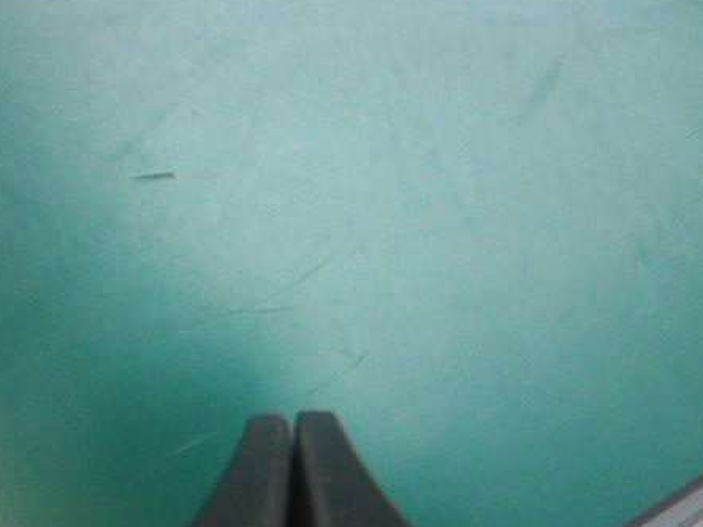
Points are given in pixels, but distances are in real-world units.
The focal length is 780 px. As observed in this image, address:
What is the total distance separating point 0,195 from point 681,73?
6.06 inches

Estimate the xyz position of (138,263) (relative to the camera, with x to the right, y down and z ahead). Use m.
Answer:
(-0.043, 0.000, 0.157)

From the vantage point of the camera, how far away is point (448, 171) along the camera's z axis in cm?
17.5

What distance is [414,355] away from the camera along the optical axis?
16.9 cm

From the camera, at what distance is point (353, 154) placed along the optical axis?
17.0 centimetres

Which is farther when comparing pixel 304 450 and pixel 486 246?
pixel 486 246

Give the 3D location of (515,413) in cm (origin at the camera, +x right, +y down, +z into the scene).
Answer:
(3.5, 3.2, 17.3)

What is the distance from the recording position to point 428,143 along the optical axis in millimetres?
174

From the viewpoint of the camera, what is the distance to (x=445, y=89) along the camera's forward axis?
0.579ft

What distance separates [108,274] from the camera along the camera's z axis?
15.5cm

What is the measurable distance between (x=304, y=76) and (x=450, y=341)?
6.5cm

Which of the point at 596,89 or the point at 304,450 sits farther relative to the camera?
the point at 596,89

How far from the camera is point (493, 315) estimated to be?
0.570ft

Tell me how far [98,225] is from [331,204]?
0.05 metres

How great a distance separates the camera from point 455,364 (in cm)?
17.1

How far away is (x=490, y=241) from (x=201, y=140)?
66 mm

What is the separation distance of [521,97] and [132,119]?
3.39 inches

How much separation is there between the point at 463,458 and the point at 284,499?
8.5cm

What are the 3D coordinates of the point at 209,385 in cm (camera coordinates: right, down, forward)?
(-2.9, 2.5, 15.8)

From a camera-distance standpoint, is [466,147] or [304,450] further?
[466,147]

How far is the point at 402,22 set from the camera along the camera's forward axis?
0.576 feet
